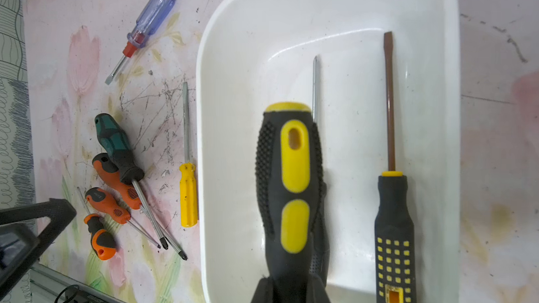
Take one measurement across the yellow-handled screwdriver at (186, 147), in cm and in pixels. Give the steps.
Real size ≈ 15.9 cm
Edge pixels: (183, 86), (190, 226)
Size in the image = √((190 − 183)² + (226 − 86)²) = 140 px
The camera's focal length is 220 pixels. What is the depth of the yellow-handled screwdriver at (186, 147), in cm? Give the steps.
Distance = focal length × real size ÷ size in the image = 220 × 15.9 ÷ 140 = 25.0 cm
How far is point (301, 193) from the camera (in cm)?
7.7
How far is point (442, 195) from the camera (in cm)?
10.6
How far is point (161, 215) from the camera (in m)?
0.30
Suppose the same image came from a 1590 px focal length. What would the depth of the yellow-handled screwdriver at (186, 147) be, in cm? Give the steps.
Distance = focal length × real size ÷ size in the image = 1590 × 15.9 ÷ 140 = 180.6 cm
